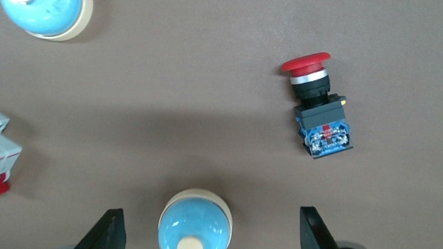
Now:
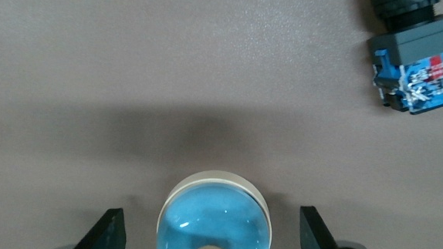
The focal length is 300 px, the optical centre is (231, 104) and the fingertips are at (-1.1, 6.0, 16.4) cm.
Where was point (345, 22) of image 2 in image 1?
[279, 95]
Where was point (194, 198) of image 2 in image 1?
[182, 207]
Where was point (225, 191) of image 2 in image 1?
[202, 203]
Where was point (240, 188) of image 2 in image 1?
[211, 201]
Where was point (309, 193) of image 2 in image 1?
[257, 203]
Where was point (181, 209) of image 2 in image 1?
[174, 213]
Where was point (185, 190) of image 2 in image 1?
[177, 202]
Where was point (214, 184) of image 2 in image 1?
[195, 198]
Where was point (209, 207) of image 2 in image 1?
[191, 213]
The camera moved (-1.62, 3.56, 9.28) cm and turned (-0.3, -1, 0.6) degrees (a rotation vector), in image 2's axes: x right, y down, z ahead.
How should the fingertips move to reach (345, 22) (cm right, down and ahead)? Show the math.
In image 1: (279, 95)
Lens distortion: small
With the camera's turn undone = (279, 95) rotated by (0.3, 1, -0.6) degrees = (284, 93)
Shift in y = 93 − 22 = 71 px
Pixels from centre = 93 − 104 = -11 px
Depth = (focal length × move down − pixels from centre × move ahead) ÷ shift = (300 × 3.56 − (-11) × 9.28) ÷ 71 = (1068 − (-102.08)) ÷ 71 = 1170.08 ÷ 71 = 16.5 cm
Right of the camera = (x − centre x) × depth ÷ focal length = (345 − 231) × 16.5 ÷ 300 = 6.3 cm
Down from the camera = (y − centre y) × depth ÷ focal length = (22 − 104) × 16.5 ÷ 300 = -4.5 cm
Offset = (right, down, depth) − fingertips = (6.3, -4.5, 16.5) − (-1.1, 6.0, 16.4) = (7.4, -10.5, 0.1) cm
Between the fingers? no
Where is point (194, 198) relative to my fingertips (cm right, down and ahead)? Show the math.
In image 1: (182, 207)
Lens distortion: small
With the camera's turn undone = (182, 207) rotated by (0.3, 1, -0.6) degrees = (189, 205)
Shift in y = 205 − 198 = 7 px, too small to triangulate
Depth ≈ 14.5 cm
Right of the camera = (x − centre x) × depth ÷ focal length = (194 − 231) × 14.5 ÷ 300 = -1.8 cm
Down from the camera = (y − centre y) × depth ÷ focal length = (198 − 104) × 14.5 ÷ 300 = 4.5 cm
Offset = (right, down, depth) − fingertips = (-1.8, 4.5, 14.5) − (-1.1, 6.0, 16.4) = (-0.7, -1.5, -1.9) cm
Between the fingers? maybe
